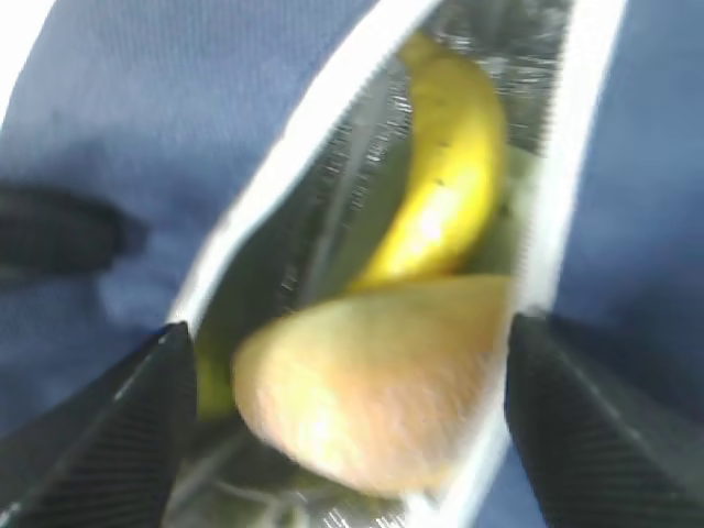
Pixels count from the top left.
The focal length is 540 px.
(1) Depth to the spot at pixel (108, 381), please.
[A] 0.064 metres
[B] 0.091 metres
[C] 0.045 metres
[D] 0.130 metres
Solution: [B] 0.091 metres
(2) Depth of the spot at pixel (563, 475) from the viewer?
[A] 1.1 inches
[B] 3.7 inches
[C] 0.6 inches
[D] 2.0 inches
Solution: [B] 3.7 inches
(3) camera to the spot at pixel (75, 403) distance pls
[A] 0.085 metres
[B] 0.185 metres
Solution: [A] 0.085 metres
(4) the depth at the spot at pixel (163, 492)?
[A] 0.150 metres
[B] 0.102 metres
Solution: [B] 0.102 metres
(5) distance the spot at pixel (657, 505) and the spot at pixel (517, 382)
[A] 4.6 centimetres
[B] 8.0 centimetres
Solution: [A] 4.6 centimetres
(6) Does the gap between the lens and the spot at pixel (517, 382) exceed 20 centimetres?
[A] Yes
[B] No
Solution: [B] No
